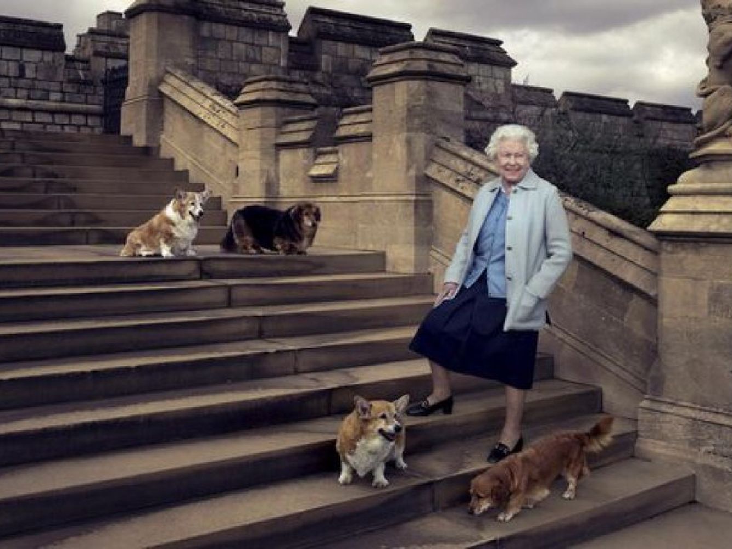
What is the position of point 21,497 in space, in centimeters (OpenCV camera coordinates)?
(-170, 110, 377)

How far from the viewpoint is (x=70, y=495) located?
12.8 ft

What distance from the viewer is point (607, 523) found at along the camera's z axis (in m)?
4.97

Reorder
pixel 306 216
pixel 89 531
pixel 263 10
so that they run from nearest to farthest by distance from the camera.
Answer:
pixel 89 531, pixel 306 216, pixel 263 10

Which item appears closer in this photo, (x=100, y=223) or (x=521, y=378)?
(x=521, y=378)

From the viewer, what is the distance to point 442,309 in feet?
16.7

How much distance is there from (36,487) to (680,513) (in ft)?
13.8

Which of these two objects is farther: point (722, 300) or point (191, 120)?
point (191, 120)

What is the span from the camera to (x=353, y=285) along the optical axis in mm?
7429

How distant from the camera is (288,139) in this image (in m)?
9.96

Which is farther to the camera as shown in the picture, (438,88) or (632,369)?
(438,88)

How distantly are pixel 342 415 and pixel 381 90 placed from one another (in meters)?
4.17

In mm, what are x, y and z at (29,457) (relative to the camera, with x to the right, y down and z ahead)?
(-1870, 1016, 4252)

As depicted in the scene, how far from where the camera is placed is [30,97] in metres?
15.7

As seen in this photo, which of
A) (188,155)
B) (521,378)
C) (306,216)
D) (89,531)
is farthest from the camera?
(188,155)

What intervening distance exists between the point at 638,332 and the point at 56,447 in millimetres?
4396

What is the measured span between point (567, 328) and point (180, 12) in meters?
9.54

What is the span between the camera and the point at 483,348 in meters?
4.85

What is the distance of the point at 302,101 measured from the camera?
33.6 ft

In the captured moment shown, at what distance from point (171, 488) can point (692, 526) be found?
11.2 feet

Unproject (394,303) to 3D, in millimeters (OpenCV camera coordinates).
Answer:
(268, 271, 7218)

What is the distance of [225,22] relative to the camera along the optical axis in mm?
14147

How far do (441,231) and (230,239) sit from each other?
2.23 meters
